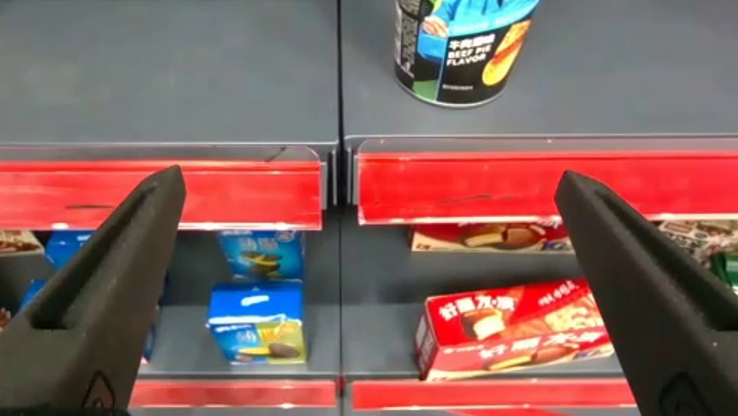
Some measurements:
Operator: Depth reading at the green-labelled can at (468, 6)? In millimeters, please. Tell me briefly.
Robot: 234mm.
Operator: From the camera, how far is point (324, 64)? In millimeters, please. Answer in a sentence.
Robot: Its depth is about 293mm.
Operator: Is point (70, 143) or point (296, 235) the nearer one? Tell me briefly.
Robot: Closer: point (70, 143)
